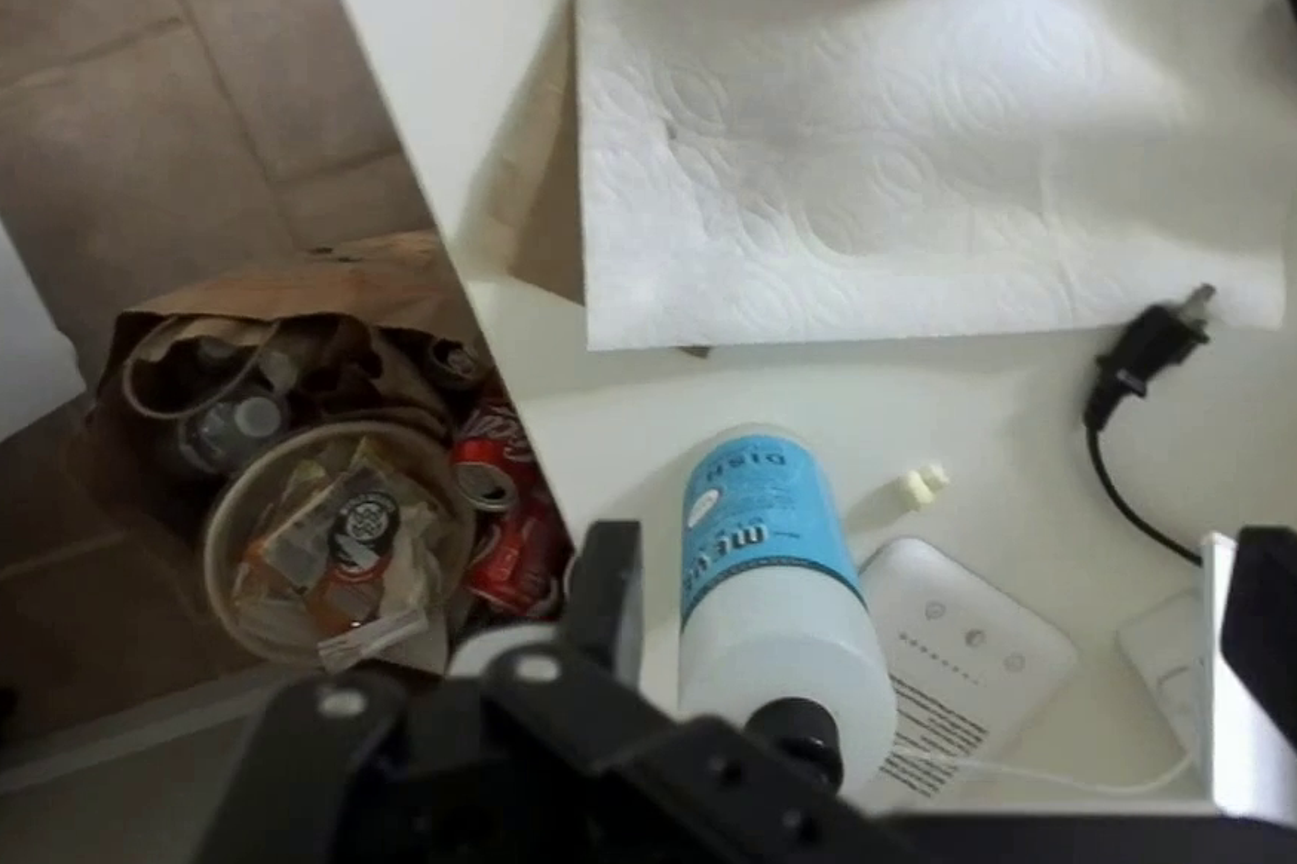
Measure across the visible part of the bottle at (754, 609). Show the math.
Real span ≈ 5.8 cm
Edges: (681, 609), (865, 609)
Apparent span = 865 − 681 = 184 px
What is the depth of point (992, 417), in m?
0.462
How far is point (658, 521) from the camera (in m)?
0.475
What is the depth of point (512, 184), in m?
0.420
